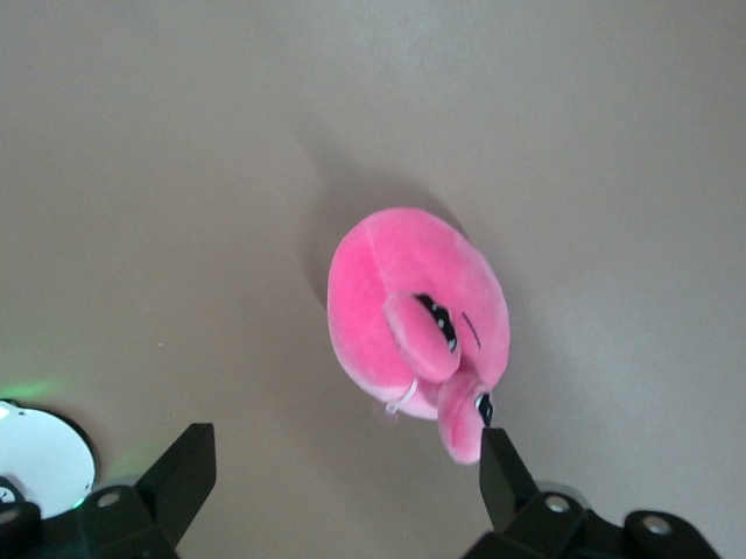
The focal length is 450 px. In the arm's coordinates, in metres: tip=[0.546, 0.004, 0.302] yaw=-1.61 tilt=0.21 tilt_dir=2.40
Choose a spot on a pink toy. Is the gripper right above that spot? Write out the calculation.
Pink toy: pixel (417, 311)
Spot straight below the gripper: (385, 337)
Gap right in the picture ≈ 0.020 m
Gap up in the picture ≈ 0.016 m
Picture right, in the arm's axes = (cos(yaw), sin(yaw)) = (cos(-1.61), sin(-1.61)) = (-0.039, -0.999)
Picture up, in the arm's axes = (-sin(yaw), cos(yaw)) = (0.999, -0.039)
Move = gap right × picture right + gap up × picture up = 0.020 × (-0.039, -0.999) + 0.016 × (0.999, -0.039) = (0.015, -0.021) m
New position = tip + move = (0.546, 0.004) + (0.015, -0.021) = (0.561, -0.017) m
Length of the move = √(0.015² + (-0.021)²) = 0.026 m
Lined up (within 0.02 m)? 0.026 ≥ 0.02, so no
